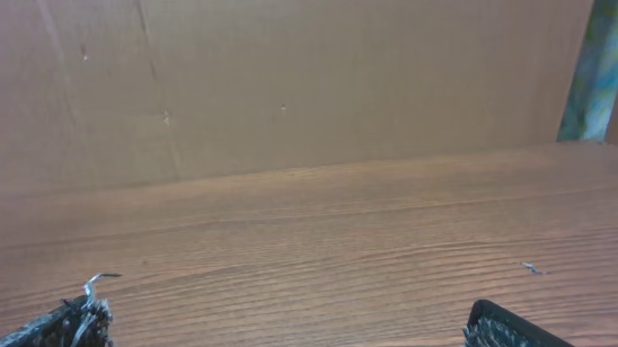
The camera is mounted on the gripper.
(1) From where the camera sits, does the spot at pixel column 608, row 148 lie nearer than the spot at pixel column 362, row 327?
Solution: No
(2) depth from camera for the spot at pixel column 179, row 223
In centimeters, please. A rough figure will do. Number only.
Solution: 49
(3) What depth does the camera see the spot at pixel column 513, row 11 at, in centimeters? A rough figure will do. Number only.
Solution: 56
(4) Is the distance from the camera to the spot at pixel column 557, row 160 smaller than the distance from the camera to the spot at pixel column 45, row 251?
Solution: No
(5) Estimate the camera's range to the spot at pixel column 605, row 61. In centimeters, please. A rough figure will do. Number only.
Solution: 60
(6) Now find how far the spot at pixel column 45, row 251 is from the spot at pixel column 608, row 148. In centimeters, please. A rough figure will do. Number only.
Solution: 85
